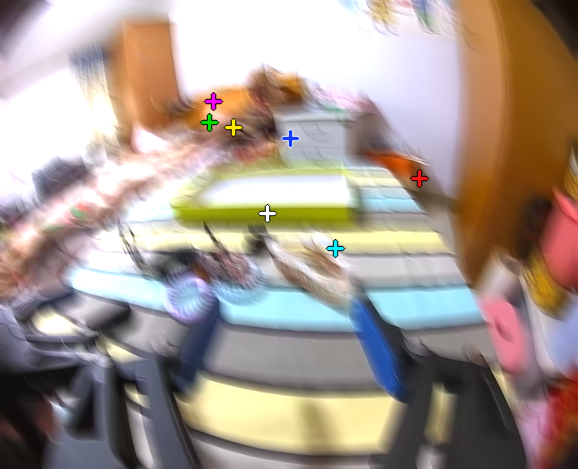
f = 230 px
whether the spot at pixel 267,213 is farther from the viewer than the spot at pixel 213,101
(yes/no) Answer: no
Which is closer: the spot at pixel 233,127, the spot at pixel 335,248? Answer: the spot at pixel 335,248
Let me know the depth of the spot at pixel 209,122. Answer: 1289 mm
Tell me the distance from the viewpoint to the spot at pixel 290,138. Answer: 1146 mm
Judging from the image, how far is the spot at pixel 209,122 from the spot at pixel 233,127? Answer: 270 mm
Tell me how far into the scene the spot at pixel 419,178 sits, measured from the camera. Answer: 1319 mm
